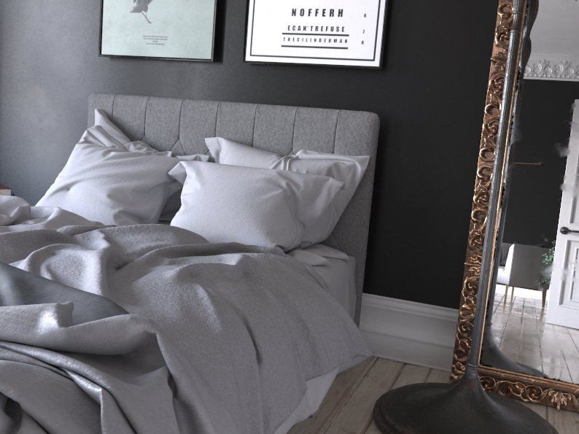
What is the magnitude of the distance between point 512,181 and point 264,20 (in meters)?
1.56

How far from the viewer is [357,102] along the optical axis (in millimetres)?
3436

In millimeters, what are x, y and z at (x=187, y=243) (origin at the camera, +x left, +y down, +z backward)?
(421, 108, -2664)

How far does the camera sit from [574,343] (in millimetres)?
3015

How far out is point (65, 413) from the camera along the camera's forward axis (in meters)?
1.22

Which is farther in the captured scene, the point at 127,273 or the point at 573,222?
the point at 573,222

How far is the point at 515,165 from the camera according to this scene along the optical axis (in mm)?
3082

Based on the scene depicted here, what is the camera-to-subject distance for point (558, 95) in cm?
301

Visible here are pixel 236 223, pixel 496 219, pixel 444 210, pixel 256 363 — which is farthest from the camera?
pixel 444 210

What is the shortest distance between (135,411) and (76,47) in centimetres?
328

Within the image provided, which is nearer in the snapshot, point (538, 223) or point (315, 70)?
point (538, 223)

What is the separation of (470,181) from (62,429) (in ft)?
8.33

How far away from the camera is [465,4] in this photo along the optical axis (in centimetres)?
319

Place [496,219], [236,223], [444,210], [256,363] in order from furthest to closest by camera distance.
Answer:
[444,210] → [496,219] → [236,223] → [256,363]

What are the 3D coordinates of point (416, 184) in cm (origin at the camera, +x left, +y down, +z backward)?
(-66, -17, -338)

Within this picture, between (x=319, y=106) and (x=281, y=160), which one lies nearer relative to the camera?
(x=281, y=160)

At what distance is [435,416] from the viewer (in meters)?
2.64

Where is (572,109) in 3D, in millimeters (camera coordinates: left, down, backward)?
(-1296, -494, -2989)

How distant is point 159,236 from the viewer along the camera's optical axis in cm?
262

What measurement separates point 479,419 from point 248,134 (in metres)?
1.82

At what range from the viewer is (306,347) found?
2.32 m

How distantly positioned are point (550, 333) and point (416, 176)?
3.25 feet

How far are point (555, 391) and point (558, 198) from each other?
89 centimetres
